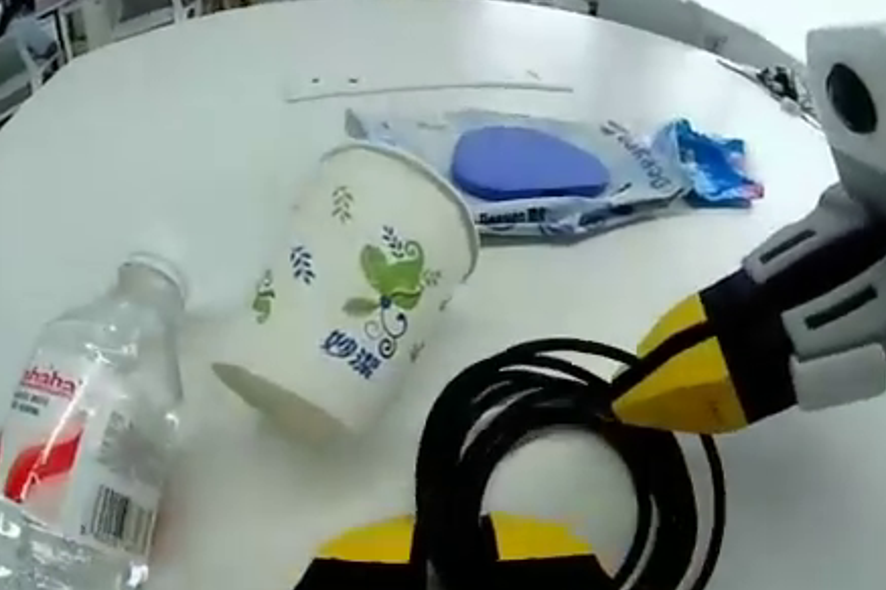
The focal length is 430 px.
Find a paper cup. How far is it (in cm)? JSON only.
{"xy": [361, 280], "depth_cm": 11.2}
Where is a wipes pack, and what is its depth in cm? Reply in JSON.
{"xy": [524, 169], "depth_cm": 24.0}
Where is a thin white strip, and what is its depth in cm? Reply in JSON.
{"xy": [422, 86], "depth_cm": 33.8}
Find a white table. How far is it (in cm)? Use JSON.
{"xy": [138, 151], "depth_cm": 24.0}
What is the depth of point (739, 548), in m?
0.13
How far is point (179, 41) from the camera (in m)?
0.44
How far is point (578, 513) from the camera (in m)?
0.14
